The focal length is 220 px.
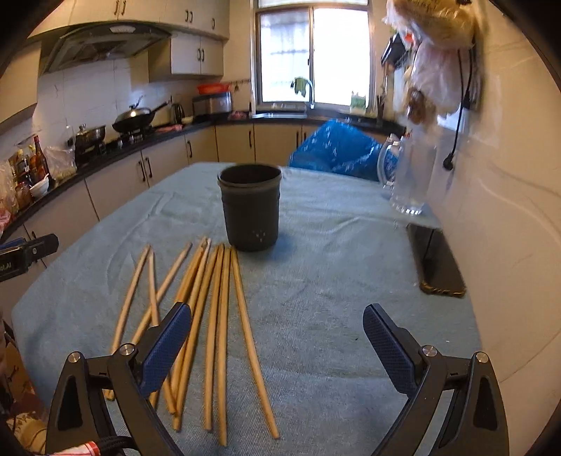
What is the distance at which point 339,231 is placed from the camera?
332 millimetres

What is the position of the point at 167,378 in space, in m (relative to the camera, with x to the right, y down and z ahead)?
(-0.096, 0.120, 0.146)

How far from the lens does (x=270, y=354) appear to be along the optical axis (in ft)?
0.581

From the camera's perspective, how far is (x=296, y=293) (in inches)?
9.30

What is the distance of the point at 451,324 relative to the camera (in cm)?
17.9

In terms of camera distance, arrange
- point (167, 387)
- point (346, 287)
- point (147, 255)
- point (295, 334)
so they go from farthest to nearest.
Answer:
point (147, 255) → point (346, 287) → point (295, 334) → point (167, 387)

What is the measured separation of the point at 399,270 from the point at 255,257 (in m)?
0.198

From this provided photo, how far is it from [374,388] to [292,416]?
0.244ft

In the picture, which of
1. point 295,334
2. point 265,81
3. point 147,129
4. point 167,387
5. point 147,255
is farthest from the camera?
point 265,81

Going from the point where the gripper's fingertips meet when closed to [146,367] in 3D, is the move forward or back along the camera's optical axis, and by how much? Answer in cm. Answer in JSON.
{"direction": "back", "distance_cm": 7.1}

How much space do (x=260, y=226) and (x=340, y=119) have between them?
1474 mm

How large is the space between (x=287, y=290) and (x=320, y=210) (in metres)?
0.195

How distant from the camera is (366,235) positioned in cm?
32.2

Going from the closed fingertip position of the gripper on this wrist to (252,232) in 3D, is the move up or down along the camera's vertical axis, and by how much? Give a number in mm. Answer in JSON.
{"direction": "up", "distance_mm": 49}

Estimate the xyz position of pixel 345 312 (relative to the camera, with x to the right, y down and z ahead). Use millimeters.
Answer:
(74, 73, 213)

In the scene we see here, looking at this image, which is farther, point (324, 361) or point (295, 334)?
point (295, 334)

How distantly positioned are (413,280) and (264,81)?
224.2 centimetres

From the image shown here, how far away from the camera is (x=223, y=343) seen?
17.9cm

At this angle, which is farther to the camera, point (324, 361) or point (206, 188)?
point (206, 188)

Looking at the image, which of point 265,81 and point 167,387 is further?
point 265,81

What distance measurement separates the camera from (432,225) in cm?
35.1

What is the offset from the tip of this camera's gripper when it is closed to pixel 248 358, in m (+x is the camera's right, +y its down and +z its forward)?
(-0.027, 0.067, 0.044)

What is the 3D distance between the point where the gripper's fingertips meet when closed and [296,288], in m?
0.115

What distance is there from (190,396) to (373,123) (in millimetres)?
1910

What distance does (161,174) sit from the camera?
116.8 cm

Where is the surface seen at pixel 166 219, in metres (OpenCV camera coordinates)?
(-0.206, -0.044, 0.366)

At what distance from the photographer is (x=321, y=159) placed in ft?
2.456
